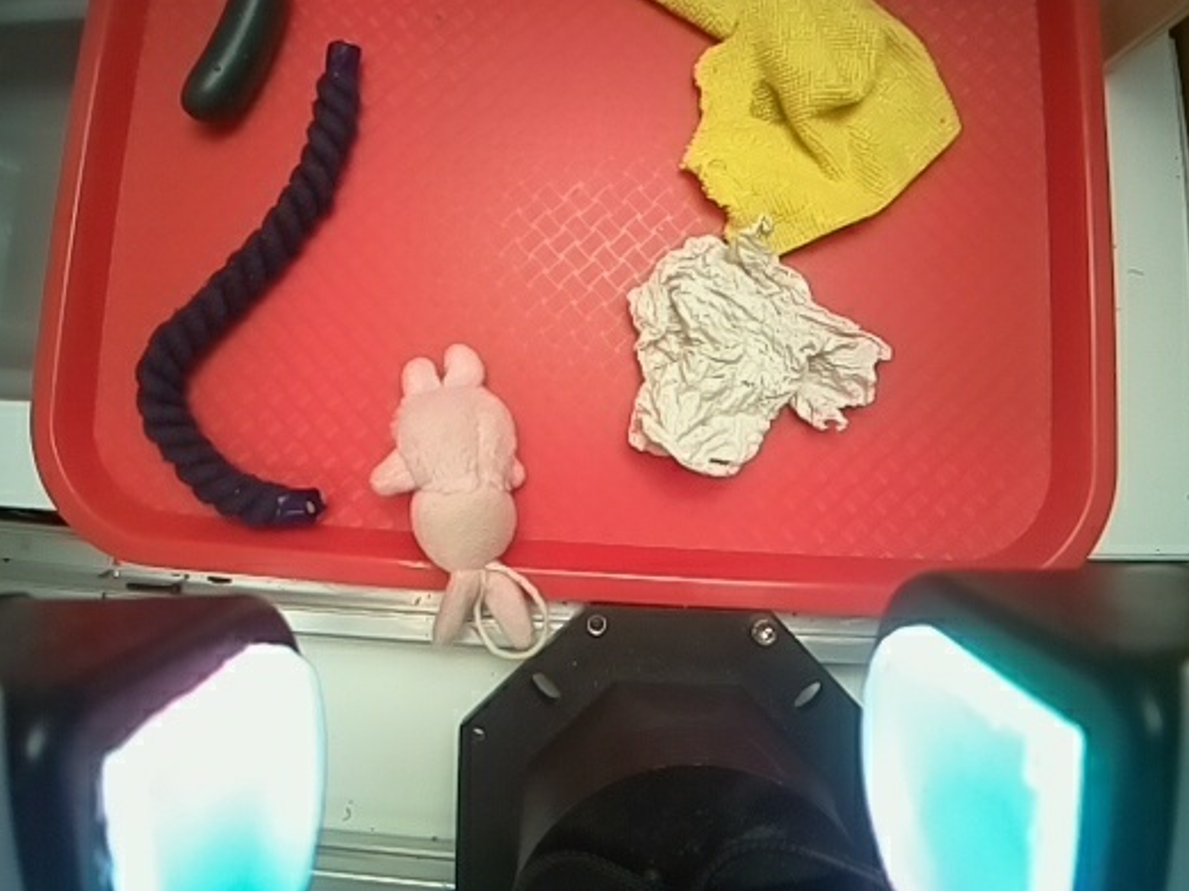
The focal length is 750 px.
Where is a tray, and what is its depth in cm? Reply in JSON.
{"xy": [515, 190], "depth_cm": 31.0}
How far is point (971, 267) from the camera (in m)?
0.31
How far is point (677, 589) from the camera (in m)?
0.28
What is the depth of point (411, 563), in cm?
28.7
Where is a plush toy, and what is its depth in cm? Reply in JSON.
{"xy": [454, 459], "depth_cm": 27.8}
